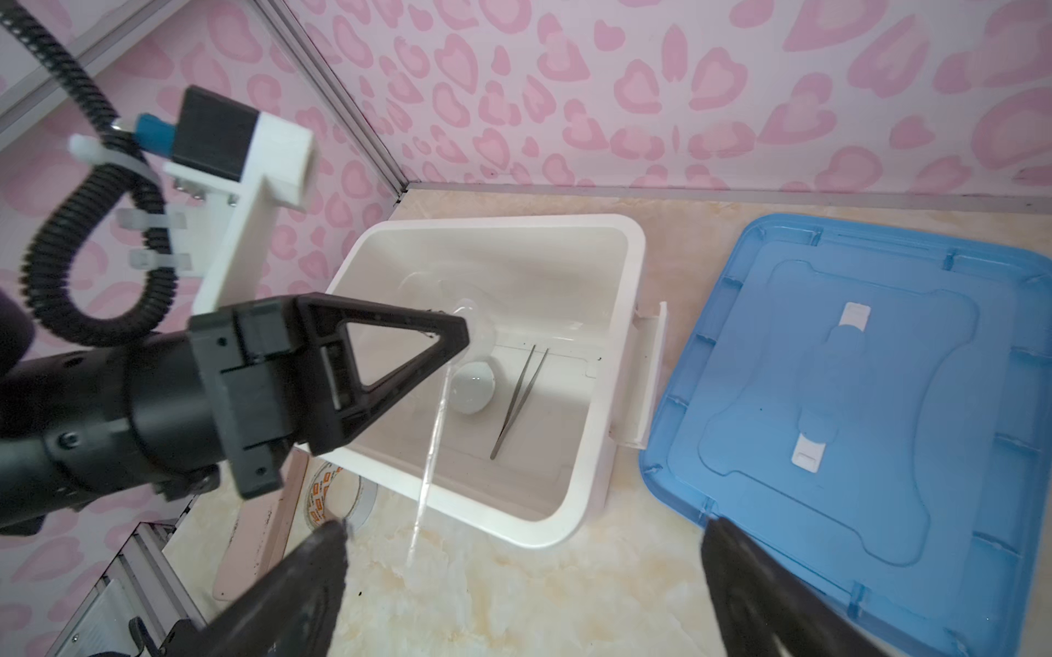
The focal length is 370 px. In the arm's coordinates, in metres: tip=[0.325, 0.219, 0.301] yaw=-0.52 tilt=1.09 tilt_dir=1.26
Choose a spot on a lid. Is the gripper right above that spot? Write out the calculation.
Lid: pixel (852, 414)
Spot straight below the gripper: (643, 575)
Offset right in the picture ~ 0.197 m
Offset up in the picture ~ 0.106 m
Picture right, in the arm's axes = (cos(yaw), sin(yaw)) = (cos(-0.52), sin(-0.52)) = (0.868, -0.497)
Picture up, in the arm's axes = (-sin(yaw), cos(yaw)) = (0.497, 0.868)
Move = offset right * picture right + offset up * picture up = 0.197 * (0.868, -0.497) + 0.106 * (0.497, 0.868) = (0.224, -0.006) m
New position = tip + move = (0.325, 0.219) + (0.224, -0.006) = (0.549, 0.213) m
Length of the move = sqrt(0.224**2 + (-0.006)**2) = 0.224 m
Lined up (within 0.02 m)? 0.224 >= 0.02, so no
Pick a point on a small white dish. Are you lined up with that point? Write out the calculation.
Small white dish: pixel (473, 384)
Spot straight below the gripper: (643, 575)
Offset right in the picture ~ -0.172 m
Offset up in the picture ~ 0.195 m
Picture right, in the arm's axes = (cos(yaw), sin(yaw)) = (cos(-0.52), sin(-0.52)) = (0.868, -0.497)
Picture up, in the arm's axes = (-sin(yaw), cos(yaw)) = (0.497, 0.868)
Move = offset right * picture right + offset up * picture up = -0.172 * (0.868, -0.497) + 0.195 * (0.497, 0.868) = (-0.052, 0.255) m
New position = tip + move = (0.325, 0.219) + (-0.052, 0.255) = (0.273, 0.474) m
Length of the move = sqrt((-0.052)**2 + 0.255**2) = 0.260 m
Lined up (within 0.02 m)? 0.260 >= 0.02, so no
